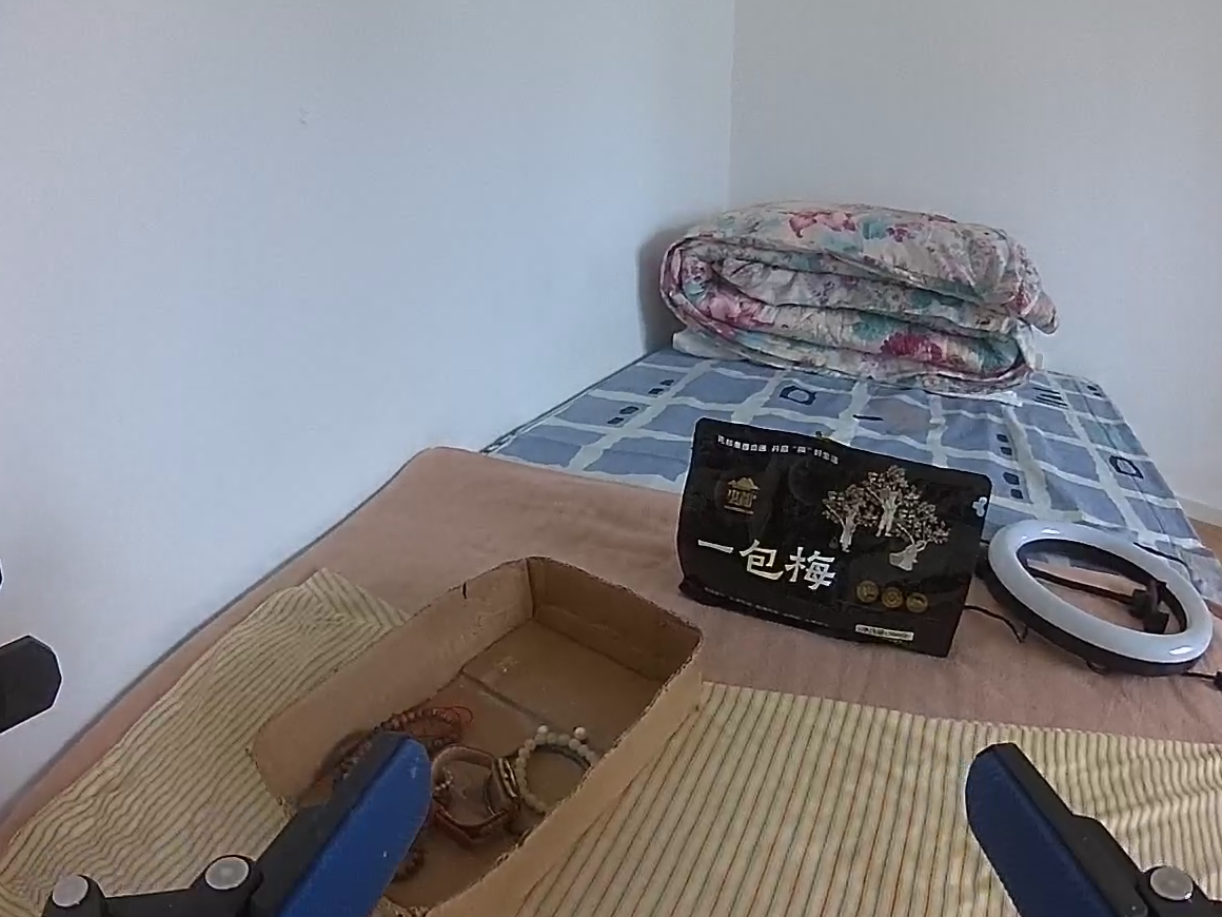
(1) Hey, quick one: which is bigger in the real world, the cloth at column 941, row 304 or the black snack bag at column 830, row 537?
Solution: The cloth
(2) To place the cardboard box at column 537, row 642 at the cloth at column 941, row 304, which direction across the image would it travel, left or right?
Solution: Right
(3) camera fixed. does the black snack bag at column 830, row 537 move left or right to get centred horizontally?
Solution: Left
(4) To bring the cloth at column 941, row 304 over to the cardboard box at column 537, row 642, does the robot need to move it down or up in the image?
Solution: Down
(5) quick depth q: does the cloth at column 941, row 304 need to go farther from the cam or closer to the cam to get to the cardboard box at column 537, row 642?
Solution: Closer
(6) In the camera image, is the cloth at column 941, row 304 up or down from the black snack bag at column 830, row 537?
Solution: Up
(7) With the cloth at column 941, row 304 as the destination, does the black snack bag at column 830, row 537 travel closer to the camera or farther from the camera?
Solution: Farther
